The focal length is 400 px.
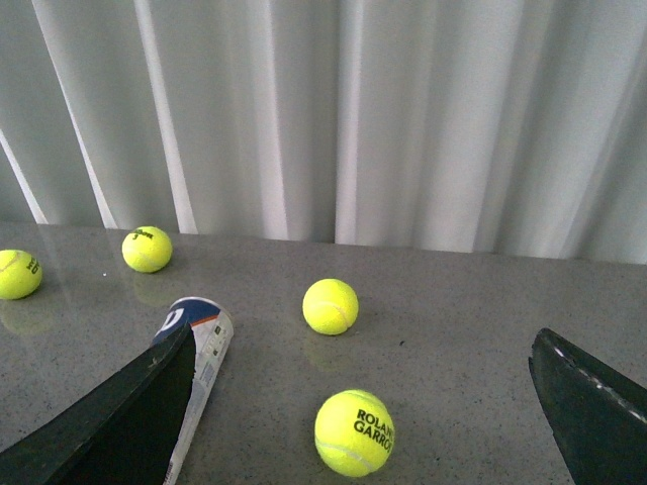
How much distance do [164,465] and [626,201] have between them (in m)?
0.752

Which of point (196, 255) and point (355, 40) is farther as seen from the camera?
point (196, 255)

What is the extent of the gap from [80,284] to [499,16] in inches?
26.49

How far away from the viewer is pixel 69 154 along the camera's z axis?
26.95 inches

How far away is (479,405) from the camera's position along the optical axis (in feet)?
1.337

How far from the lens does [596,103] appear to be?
534mm

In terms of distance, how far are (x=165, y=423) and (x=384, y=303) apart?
0.481m

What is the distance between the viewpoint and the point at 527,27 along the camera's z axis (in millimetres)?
507

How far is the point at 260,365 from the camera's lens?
0.452 metres

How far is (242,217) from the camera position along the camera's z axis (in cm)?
73.2

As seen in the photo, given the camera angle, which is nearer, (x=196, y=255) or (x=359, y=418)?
(x=359, y=418)

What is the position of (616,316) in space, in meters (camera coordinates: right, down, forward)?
(0.389, 0.092, 0.532)

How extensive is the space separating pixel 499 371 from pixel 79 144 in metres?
0.711

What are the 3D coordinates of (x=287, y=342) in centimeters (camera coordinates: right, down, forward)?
(-4.4, 11.4, 48.5)

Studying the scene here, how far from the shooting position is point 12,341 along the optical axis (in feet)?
1.588

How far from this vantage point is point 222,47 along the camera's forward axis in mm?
577

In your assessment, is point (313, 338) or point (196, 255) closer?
point (313, 338)
